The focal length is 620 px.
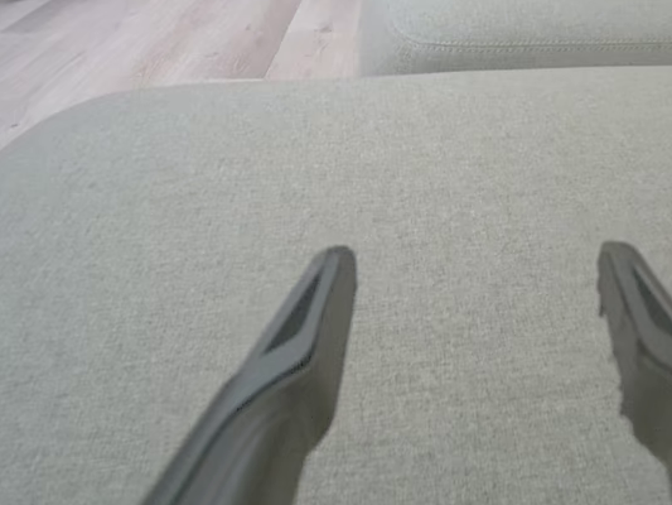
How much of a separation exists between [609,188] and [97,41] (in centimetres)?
160.8

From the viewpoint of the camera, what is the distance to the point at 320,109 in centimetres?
41.8

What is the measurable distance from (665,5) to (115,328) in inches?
25.42

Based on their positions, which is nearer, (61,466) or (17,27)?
(61,466)

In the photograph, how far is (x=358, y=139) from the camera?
1.221 ft

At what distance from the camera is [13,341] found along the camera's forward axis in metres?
0.28

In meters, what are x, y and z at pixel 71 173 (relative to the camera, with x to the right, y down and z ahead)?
(-0.148, -0.046, 0.386)

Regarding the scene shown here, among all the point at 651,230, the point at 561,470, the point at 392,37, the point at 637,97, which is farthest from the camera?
the point at 392,37

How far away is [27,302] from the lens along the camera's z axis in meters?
0.30

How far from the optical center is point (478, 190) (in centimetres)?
31.2

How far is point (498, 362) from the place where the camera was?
22.7 cm

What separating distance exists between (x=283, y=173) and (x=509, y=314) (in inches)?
6.26

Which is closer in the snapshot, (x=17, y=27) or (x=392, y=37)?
(x=392, y=37)

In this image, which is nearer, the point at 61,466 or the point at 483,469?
the point at 483,469

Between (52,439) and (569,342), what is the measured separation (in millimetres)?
186

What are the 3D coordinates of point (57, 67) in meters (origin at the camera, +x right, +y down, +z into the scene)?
(-0.621, -0.424, 1.519)

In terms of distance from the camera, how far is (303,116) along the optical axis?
1.353ft

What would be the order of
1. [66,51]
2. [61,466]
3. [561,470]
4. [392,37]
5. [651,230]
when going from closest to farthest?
[561,470]
[61,466]
[651,230]
[392,37]
[66,51]

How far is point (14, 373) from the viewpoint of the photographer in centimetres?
26.3

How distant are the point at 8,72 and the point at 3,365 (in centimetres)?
145.9

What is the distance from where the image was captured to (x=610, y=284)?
0.296 ft

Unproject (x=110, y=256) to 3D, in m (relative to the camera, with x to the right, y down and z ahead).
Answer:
(-0.101, 0.001, 0.311)

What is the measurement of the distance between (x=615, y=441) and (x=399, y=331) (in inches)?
3.57
